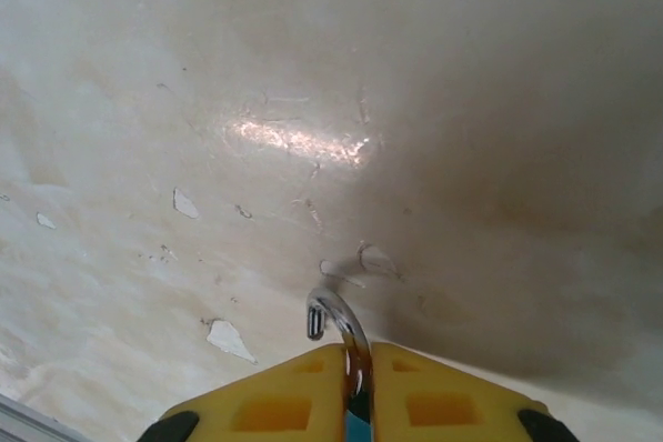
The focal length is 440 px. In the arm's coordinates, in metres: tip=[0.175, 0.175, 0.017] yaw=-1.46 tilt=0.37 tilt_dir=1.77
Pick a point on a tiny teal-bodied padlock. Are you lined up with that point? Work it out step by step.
Tiny teal-bodied padlock: at (357, 434)
Where the gripper would land: (372, 335)
Error right in the picture ≈ 0.003 m
Error up in the picture ≈ -0.010 m
Picture right, in the arm's axes = (cos(yaw), sin(yaw)) = (cos(-1.46), sin(-1.46)) = (0.111, -0.994)
Picture up, in the arm's axes = (-sin(yaw), cos(yaw)) = (0.994, 0.111)
Move = error right * picture right + error up * picture up = 0.003 * (0.111, -0.994) + (-0.010) * (0.994, 0.111) = (-0.010, -0.004) m
Target = tip + move = (0.175, 0.175) + (-0.010, -0.004) = (0.165, 0.171) m
Distance to move = sqrt((-0.010)^2 + (-0.004)^2) = 0.011 m
Lined up (within 0.02 m)? 0.011 < 0.02, so yes
